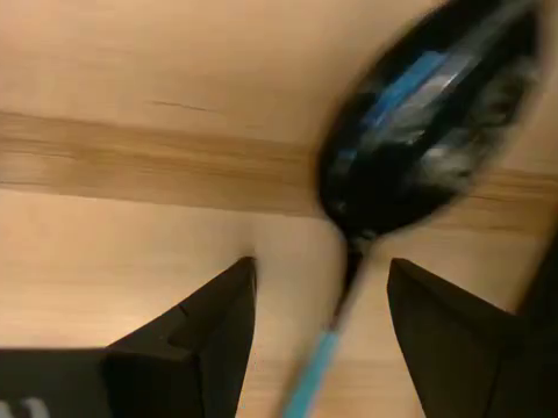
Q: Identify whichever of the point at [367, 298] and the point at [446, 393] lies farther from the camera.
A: point at [367, 298]
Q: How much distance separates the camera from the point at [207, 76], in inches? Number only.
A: 3.5
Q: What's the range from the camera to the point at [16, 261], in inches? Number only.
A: 4.1
